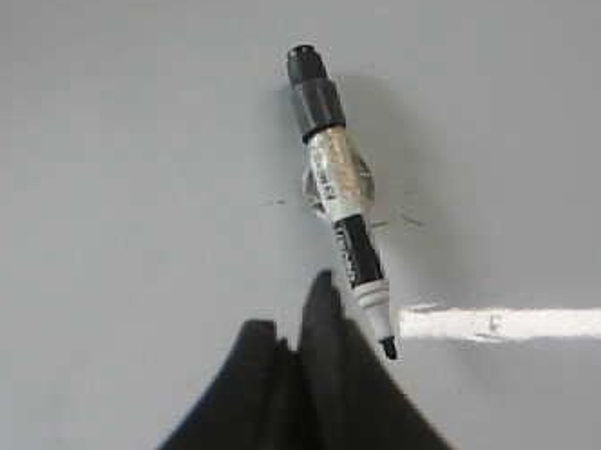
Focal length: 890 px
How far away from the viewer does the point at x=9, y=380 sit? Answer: 37.7 cm
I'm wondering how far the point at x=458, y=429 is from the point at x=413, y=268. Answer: 6.8 cm
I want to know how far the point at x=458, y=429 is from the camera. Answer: 36.6 cm
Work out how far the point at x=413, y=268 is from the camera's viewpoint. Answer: 37.9 cm
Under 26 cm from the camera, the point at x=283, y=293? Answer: no
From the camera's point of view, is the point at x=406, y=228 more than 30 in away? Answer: no
